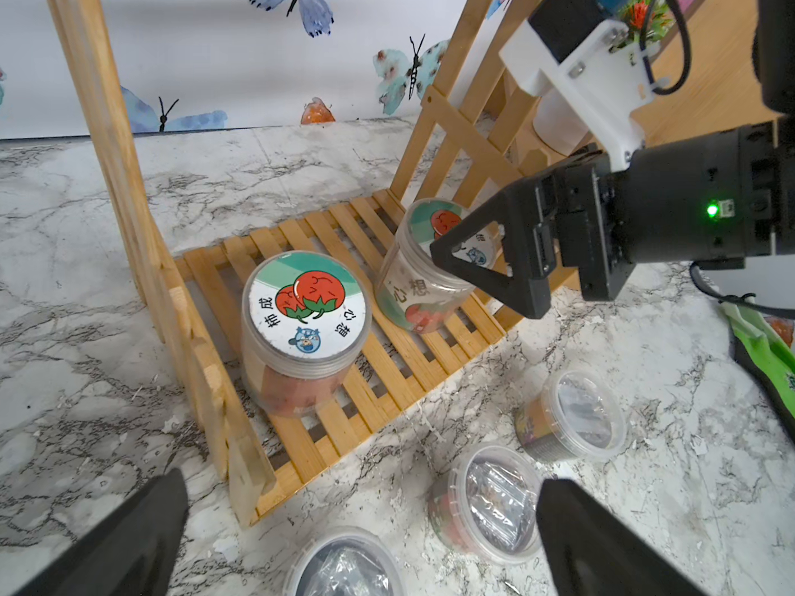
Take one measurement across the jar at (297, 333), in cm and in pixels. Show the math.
True size ~ 7.7 cm
Edges: (241, 334), (368, 332)
Apparent size = sqrt((368 - 241)**2 + (334 - 332)**2) = 127 px
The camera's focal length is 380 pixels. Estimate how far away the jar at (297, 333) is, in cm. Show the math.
Depth = focal length * true size / apparent size = 380 * 7.7 / 127 = 23.0 cm
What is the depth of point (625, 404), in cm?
41.1
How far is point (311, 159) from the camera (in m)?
0.484
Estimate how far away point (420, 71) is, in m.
0.576
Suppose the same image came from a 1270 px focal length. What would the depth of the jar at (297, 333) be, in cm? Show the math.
Depth = focal length * true size / apparent size = 1270 * 7.7 / 127 = 77.0 cm
